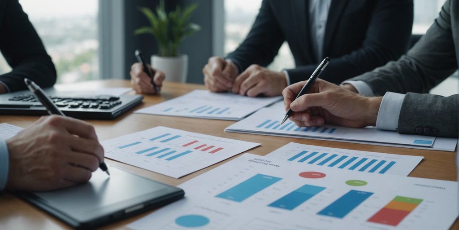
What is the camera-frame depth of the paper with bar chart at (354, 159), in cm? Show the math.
Opposite edges: (272, 151), (416, 166)
Real size parallel to the image plane ~ 28.7 cm
Size in pixels = sqrt((416 - 272)**2 + (166 - 151)**2) = 145 px
Focal length ~ 440 px
Distance = focal length * real size / size in pixels = 440 * 28.7 / 145 = 87.1 cm
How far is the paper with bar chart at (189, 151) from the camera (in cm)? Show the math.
Opposite edges: (101, 142), (259, 144)
Real size parallel to the image plane ~ 33.9 cm
Size in pixels = sqrt((259 - 101)**2 + (144 - 142)**2) = 158 px
Distance = focal length * real size / size in pixels = 440 * 33.9 / 158 = 94.4 cm
